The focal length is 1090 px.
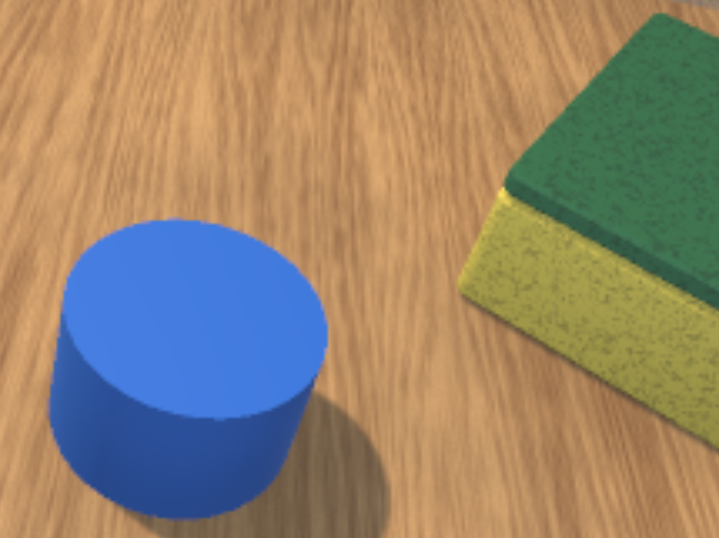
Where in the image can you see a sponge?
(690, 228)

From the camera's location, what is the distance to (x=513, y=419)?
0.800 ft

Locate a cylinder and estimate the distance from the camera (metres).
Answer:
(182, 365), 0.188 metres

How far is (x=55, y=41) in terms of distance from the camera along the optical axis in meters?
0.298

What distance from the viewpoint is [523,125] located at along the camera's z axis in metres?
0.331

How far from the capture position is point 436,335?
0.256 meters
